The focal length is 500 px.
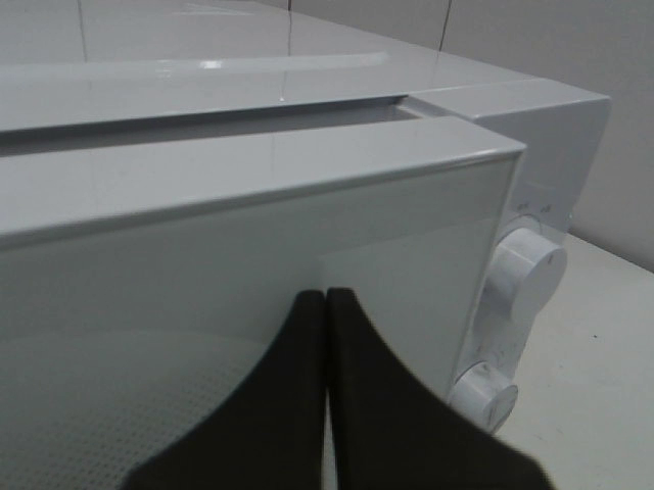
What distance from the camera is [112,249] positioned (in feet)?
0.289

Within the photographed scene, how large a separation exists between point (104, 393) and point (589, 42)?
2.017 ft

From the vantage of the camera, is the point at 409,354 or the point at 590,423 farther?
the point at 590,423

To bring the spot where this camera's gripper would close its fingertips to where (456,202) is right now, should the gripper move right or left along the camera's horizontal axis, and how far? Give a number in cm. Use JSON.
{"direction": "right", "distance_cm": 3.6}

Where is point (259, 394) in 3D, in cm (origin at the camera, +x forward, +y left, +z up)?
(7.5, 1.0, -2.6)

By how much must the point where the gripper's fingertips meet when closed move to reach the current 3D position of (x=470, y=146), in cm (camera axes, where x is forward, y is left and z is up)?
(1.5, -3.9, 5.2)

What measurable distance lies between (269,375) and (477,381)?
17.4 centimetres

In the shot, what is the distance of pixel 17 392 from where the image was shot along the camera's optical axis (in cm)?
9.0

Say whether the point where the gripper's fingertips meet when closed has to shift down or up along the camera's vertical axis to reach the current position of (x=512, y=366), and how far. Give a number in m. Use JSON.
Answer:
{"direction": "down", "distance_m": 0.045}

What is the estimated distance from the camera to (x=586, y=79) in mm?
576

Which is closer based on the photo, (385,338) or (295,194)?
(295,194)

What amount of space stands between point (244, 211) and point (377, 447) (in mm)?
53

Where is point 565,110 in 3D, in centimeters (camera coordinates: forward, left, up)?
(18.6, -8.8, 4.1)

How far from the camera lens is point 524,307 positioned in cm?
20.1

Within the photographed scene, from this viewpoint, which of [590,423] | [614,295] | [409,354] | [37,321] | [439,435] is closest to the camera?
[439,435]

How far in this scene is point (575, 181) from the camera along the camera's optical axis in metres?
0.218

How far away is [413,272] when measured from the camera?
14.4 centimetres

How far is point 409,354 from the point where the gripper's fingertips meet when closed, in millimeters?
56

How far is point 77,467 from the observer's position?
104 mm

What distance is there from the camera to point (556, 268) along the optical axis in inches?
7.99

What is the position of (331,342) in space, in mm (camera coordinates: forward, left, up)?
(101, -1, -24)

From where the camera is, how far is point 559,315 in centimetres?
50.1

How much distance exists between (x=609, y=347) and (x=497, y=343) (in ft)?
0.958

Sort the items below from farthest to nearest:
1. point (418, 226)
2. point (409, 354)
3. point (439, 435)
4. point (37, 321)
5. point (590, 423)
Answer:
point (590, 423) > point (409, 354) > point (418, 226) > point (37, 321) > point (439, 435)

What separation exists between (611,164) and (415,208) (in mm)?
561

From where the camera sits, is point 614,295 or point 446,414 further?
point 614,295

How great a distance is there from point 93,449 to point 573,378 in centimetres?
41.8
